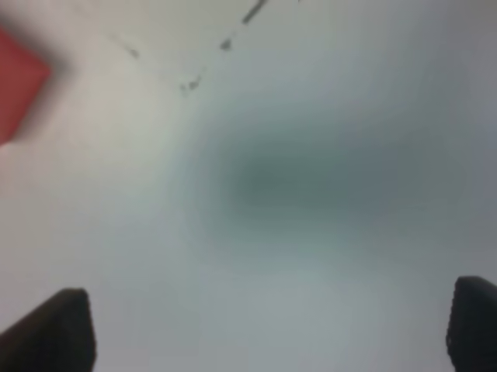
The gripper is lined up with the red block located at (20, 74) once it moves 9.6 centimeters to the left and 4.4 centimeters up.
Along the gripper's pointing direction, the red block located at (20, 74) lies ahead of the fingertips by 9.6 centimeters.
